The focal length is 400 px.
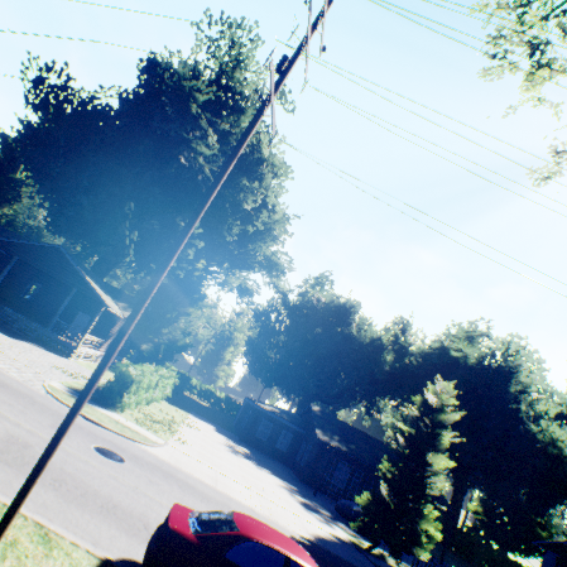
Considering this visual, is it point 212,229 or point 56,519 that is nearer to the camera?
point 56,519

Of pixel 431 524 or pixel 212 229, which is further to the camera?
pixel 212 229

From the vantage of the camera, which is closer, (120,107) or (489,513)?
(120,107)

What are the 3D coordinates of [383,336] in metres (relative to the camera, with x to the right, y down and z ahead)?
(14.40, 7.62, 60.48)

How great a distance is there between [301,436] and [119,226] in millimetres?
24001

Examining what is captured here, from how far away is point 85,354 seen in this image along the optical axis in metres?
30.3

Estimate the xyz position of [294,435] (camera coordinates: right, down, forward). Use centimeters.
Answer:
(89, 1347, 3668)

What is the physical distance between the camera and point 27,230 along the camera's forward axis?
6495 centimetres

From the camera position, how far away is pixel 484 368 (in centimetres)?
4182

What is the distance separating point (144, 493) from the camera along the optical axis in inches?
441

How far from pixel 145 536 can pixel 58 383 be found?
12.1m

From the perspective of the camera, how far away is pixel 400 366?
46.0m

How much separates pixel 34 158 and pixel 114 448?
3358 cm

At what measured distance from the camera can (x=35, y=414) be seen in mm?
12533

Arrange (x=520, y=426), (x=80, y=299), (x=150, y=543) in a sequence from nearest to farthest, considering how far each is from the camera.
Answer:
(x=150, y=543)
(x=80, y=299)
(x=520, y=426)

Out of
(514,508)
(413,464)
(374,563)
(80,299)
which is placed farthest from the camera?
(514,508)

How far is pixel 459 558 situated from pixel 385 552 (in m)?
21.9

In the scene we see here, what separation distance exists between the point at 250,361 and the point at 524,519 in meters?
45.0

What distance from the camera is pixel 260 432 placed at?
166ft

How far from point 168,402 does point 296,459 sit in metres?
12.0

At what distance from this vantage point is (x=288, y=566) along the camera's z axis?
7013 mm

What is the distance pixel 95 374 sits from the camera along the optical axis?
21.2 ft

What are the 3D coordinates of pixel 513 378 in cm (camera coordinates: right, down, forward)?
(2222, 911, 4108)
